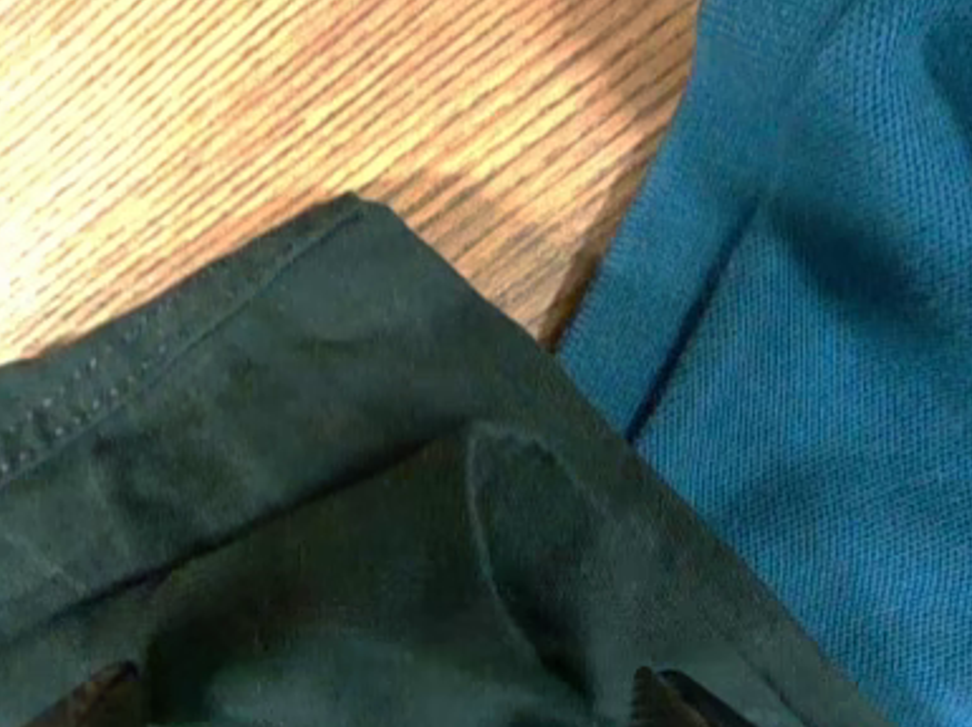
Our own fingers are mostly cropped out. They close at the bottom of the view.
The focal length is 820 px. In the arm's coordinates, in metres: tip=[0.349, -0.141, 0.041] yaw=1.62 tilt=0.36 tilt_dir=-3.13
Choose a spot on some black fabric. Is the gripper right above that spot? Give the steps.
Black fabric: at (294, 498)
Spot straight below the gripper: (404, 657)
Offset right in the image ≈ -0.017 m
Offset up in the image ≈ 0.019 m
Image right, in the arm's axes = (cos(yaw), sin(yaw)) = (cos(1.62), sin(1.62)) = (-0.049, 0.999)
Image up, in the arm's axes = (-sin(yaw), cos(yaw)) = (-0.999, -0.049)
Move = offset right × image right + offset up × image up = -0.017 × (-0.049, 0.999) + 0.019 × (-0.999, -0.049) = (-0.018, -0.018) m
Target = tip + move = (0.349, -0.141) + (-0.018, -0.018) = (0.331, -0.159) m
Distance to move = √((-0.018)² + (-0.018)²) = 0.025 m
Lined up (within 0.02 m)? 0.025 ≥ 0.02, so no
